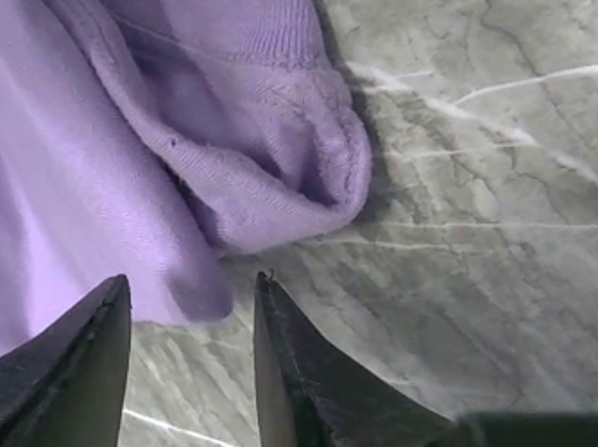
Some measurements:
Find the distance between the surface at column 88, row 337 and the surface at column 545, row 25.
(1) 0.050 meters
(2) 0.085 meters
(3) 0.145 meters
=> (2) 0.085 meters
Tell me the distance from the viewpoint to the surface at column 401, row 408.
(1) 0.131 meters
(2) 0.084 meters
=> (2) 0.084 meters
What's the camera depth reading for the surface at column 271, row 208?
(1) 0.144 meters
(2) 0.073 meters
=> (1) 0.144 meters
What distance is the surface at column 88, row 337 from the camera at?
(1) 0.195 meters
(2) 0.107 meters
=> (2) 0.107 meters
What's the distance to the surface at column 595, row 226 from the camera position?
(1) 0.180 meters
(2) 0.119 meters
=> (2) 0.119 meters
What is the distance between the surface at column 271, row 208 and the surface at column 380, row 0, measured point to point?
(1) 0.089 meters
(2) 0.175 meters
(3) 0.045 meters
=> (3) 0.045 meters
